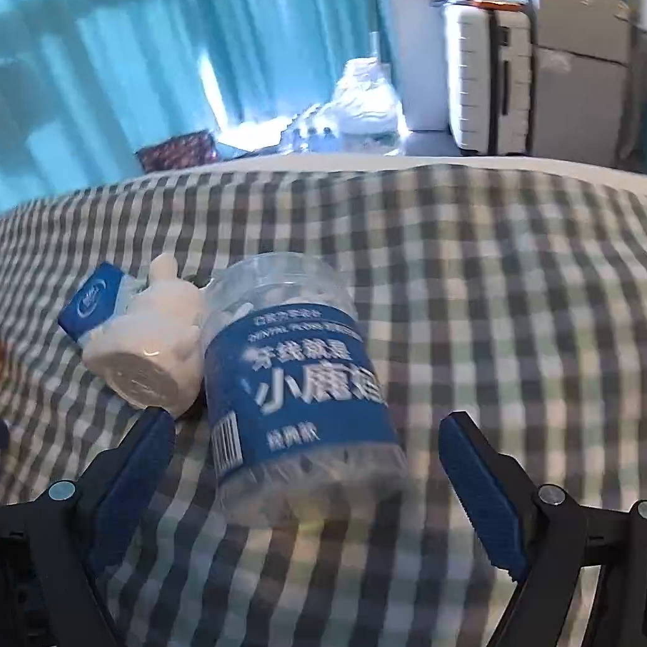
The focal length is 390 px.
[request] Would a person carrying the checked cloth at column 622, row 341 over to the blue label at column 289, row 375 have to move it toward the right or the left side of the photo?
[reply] left
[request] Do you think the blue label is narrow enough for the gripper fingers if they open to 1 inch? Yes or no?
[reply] no
